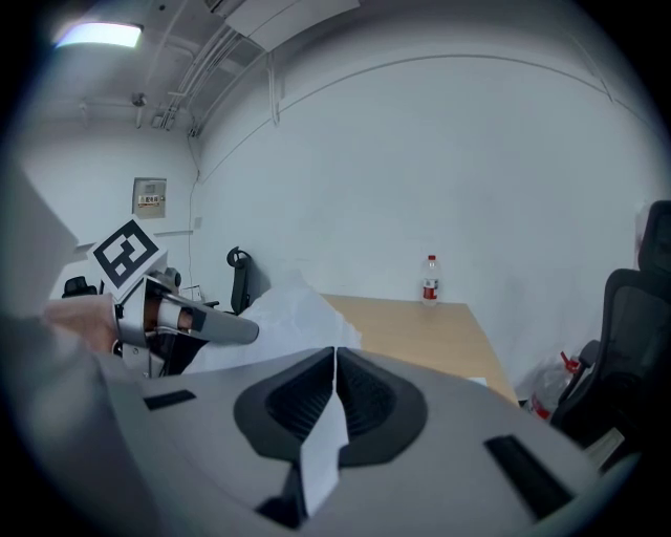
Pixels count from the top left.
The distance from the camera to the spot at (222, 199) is 130 centimeters.
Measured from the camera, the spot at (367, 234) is 77 centimeters away.
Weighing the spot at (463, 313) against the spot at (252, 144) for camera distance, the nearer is the spot at (463, 313).
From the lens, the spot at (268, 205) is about 103 centimeters away.
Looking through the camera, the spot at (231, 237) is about 132 centimeters away.
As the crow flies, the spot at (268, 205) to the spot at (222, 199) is 76 centimeters.
